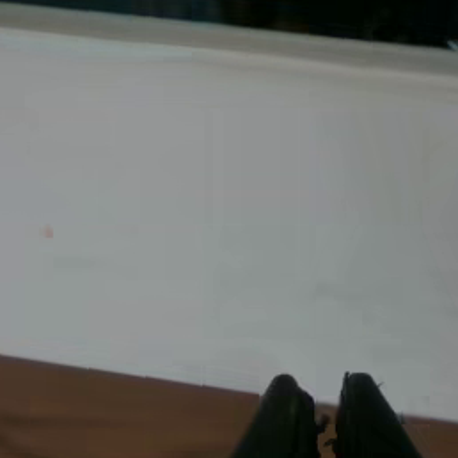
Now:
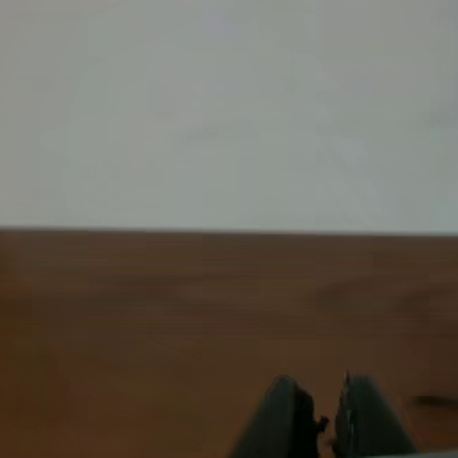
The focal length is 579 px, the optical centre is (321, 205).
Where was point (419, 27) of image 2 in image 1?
[301, 205]
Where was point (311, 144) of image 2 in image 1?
[173, 291]
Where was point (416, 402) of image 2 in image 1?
out of view
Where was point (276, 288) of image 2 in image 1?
[105, 442]
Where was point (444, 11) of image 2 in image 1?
[326, 196]
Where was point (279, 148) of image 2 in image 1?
[138, 289]
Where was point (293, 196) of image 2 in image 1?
[143, 339]
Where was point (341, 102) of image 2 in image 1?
[213, 257]
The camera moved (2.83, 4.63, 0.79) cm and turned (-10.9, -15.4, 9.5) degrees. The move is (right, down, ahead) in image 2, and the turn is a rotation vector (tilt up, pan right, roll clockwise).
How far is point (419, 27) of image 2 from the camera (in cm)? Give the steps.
Same point in image 1: (301, 205)
Lens distortion: small
With the camera's turn undone = (301, 205) rotated by (10.9, 15.4, -9.5) degrees = (451, 82)
Shift in y = 82 − 27 = 55 px
Pixels from centre = 82 − 205 = -123 px
Depth = (focal length × move down − pixels from centre × move ahead) / shift = (579 × 4.63 − (-123) × 0.79) / 55 = (2680.77 − (-97.17)) / 55 = 2777.94 / 55 = 50.5 cm
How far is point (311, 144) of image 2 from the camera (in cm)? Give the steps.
Same point in image 1: (173, 291)
Lens distortion: small
With the camera's turn undone = (173, 291) rotated by (10.9, 15.4, -9.5) degrees = (339, 189)
Shift in y = 189 − 144 = 45 px
Pixels from centre = 189 − 205 = -16 px
Depth = (focal length × move down − pixels from centre × move ahead) / shift = (579 × 4.63 − (-16) × 0.79) / 45 = (2680.77 − (-12.64)) / 45 = 2693.41 / 45 = 59.9 cm
